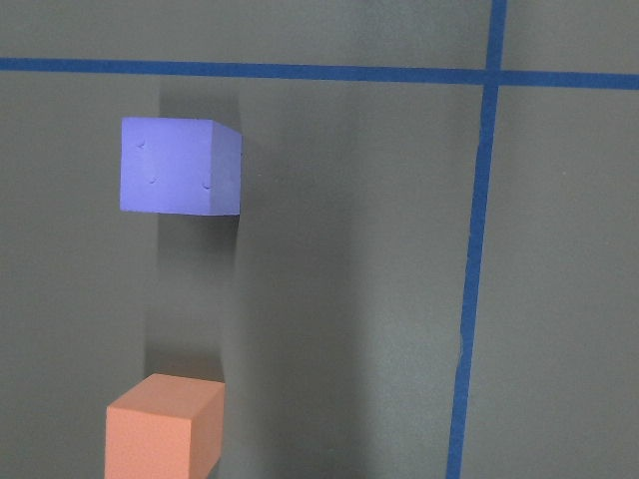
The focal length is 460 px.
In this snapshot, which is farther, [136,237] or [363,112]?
[136,237]

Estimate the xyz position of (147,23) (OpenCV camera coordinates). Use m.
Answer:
(-0.131, -0.163, 0.350)

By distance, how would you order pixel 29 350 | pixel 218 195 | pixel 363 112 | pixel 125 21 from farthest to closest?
pixel 29 350 → pixel 125 21 → pixel 363 112 → pixel 218 195

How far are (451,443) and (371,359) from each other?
8.5 centimetres

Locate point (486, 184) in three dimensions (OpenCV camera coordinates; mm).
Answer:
(117, -38, 323)

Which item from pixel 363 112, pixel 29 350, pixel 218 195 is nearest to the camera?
pixel 218 195

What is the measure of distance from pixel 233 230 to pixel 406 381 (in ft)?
0.567

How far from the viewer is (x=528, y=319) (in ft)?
1.067

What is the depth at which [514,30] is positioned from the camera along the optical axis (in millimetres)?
313

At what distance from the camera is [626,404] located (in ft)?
1.048

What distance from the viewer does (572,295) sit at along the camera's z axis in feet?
1.049

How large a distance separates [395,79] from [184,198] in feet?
0.553

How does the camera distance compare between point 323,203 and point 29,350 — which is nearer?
point 323,203

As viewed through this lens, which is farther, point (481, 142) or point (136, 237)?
point (136, 237)

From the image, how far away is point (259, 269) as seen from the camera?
1.151 feet

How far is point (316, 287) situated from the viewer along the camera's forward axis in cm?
34.6

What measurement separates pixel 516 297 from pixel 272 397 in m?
0.196

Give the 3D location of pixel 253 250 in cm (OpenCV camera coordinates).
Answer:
(-5.1, 1.0, 35.1)

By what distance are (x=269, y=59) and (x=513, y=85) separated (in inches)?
6.84

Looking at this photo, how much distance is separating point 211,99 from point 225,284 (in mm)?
141

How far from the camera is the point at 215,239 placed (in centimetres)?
35.4

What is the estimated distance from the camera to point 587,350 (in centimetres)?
32.1

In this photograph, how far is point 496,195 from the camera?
0.322 metres
